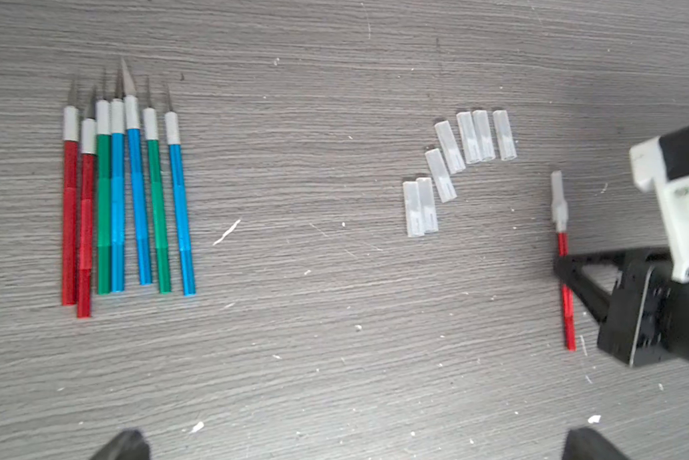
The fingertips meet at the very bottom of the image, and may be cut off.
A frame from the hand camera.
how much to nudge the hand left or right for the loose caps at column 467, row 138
right by 9.8 cm
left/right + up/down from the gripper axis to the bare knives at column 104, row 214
left by 15.3 cm, then down by 4.3 cm
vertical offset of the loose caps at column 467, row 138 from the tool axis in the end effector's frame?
down by 3.4 cm
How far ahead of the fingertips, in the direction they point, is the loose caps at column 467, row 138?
29.5 cm
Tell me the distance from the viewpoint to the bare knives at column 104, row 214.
28.1 cm
